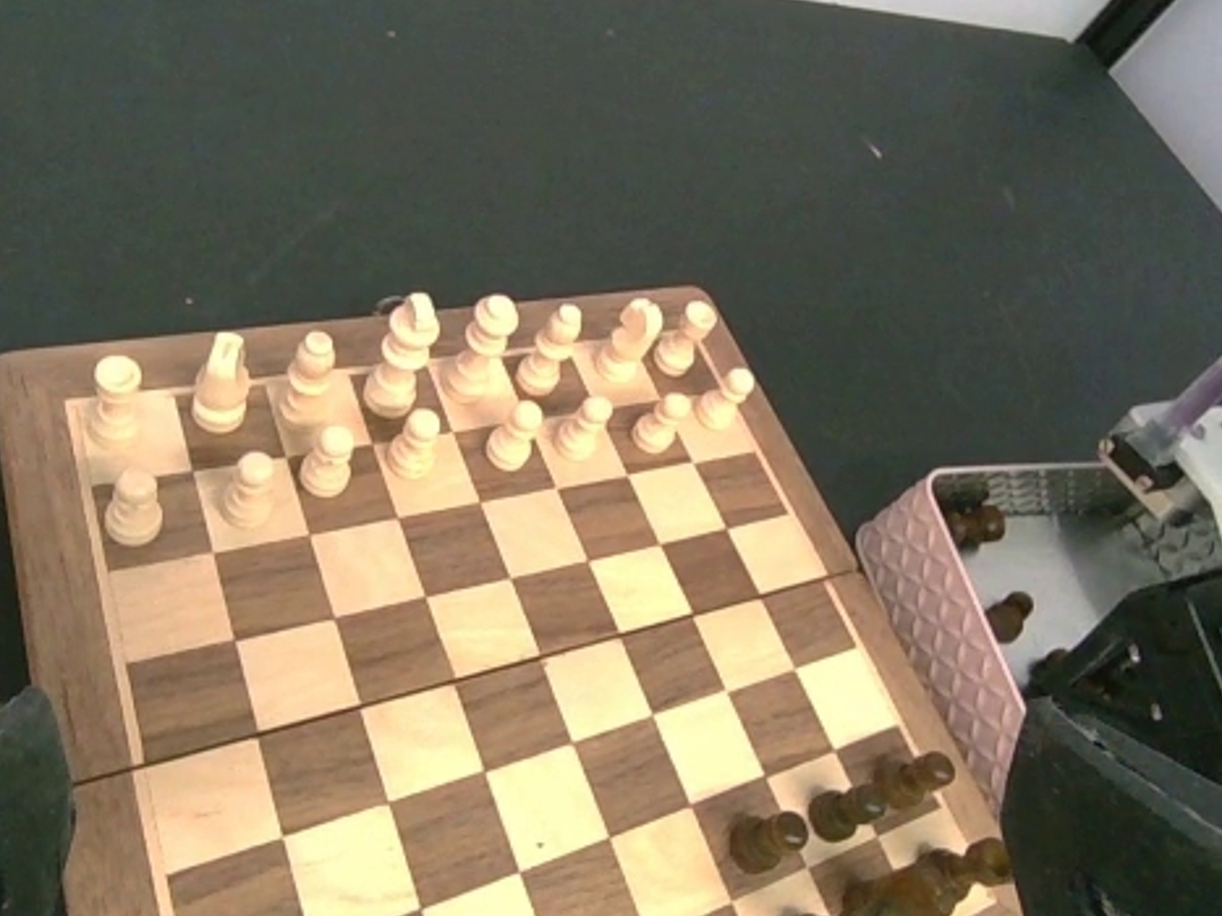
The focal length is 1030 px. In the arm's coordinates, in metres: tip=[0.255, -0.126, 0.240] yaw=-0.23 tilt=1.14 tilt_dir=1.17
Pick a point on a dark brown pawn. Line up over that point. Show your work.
Dark brown pawn: pixel (760, 838)
Going straight down, the gripper lands: below the image
Gap right in the image ≈ 0.136 m
Gap up in the image ≈ 0.055 m
Image right, in the arm's axes = (cos(yaw), sin(yaw)) = (cos(-0.23), sin(-0.23)) = (0.974, -0.228)
Image up, in the arm's axes = (-sin(yaw), cos(yaw)) = (0.228, 0.974)
Move = gap right × image right + gap up × image up = 0.136 × (0.974, -0.228) + 0.055 × (0.228, 0.974) = (0.145, 0.023) m
Target = tip + move = (0.255, -0.126) + (0.145, 0.023) = (0.400, -0.103) m
Length of the move = √(0.145² + 0.023²) = 0.147 m
Lined up before the move (within 0.02 m)? 0.147 ≥ 0.02, so no
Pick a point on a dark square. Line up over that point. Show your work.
Dark square: pixel (192, 694)
Going straight down, the gripper lands: below the image
Gap right in the image ≈ -0.034 m
Gap up in the image ≈ 0.080 m
Image right, in the arm's axes = (cos(yaw), sin(yaw)) = (cos(-0.23), sin(-0.23)) = (0.974, -0.228)
Image up, in the arm's axes = (-sin(yaw), cos(yaw)) = (0.228, 0.974)
Move = gap right × image right + gap up × image up = -0.034 × (0.974, -0.228) + 0.080 × (0.228, 0.974) = (-0.015, 0.086) m
Target = tip + move = (0.255, -0.126) + (-0.015, 0.086) = (0.240, -0.040) m
Length of the move = √((-0.015)² + 0.086²) = 0.087 m
Lined up before the move (within 0.02 m)? 0.087 ≥ 0.02, so no
